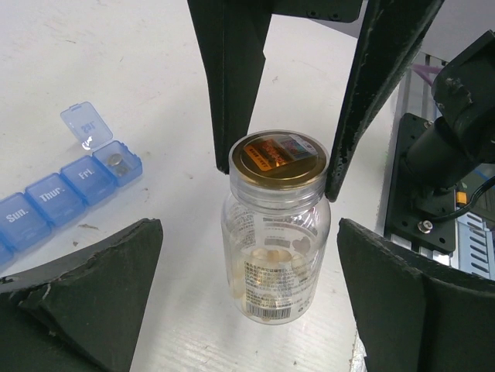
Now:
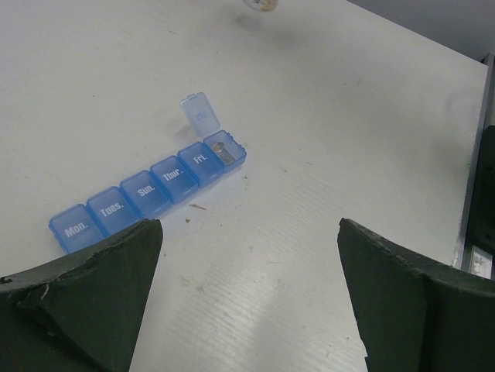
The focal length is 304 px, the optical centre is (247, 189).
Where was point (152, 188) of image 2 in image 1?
[25, 212]
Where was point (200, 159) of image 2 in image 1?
[86, 174]
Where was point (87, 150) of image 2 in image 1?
out of view
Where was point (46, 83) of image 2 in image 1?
out of view
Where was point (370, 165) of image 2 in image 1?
hidden
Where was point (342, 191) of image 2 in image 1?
hidden
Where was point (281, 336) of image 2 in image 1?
[180, 361]
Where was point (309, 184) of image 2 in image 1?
[218, 189]
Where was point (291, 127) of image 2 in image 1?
[199, 131]
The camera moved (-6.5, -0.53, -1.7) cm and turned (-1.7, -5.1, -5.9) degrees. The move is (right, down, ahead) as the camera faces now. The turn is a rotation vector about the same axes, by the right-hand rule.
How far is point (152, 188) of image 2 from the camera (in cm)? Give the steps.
Same point in image 1: (25, 212)
Lens distortion: small
With the camera's turn undone = (25, 212) rotated by (1.7, 5.1, 5.9) degrees = (64, 182)
Disparity in x = 64 - 152 = -88 px
Pixels from centre = 64 - 247 = -183 px
Depth = (focal length * move right - pixels from centre * move ahead) / disparity = (304 * (-6.5) - (-183) * (-1.7)) / (-88) = (-1976 - 311.1) / (-88) = -2287.1 / (-88) = 26.0 cm
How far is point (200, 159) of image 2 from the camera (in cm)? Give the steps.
Same point in image 1: (86, 174)
Lens distortion: small
With the camera's turn undone = (86, 174) rotated by (1.7, 5.1, 5.9) degrees = (121, 151)
Disparity in x = 121 - 200 = -79 px
Pixels from centre = 121 - 247 = -126 px
Depth = (focal length * move right - pixels from centre * move ahead) / disparity = (304 * (-6.5) - (-126) * (-1.7)) / (-79) = (-1976 - 214.2) / (-79) = -2190.2 / (-79) = 27.7 cm
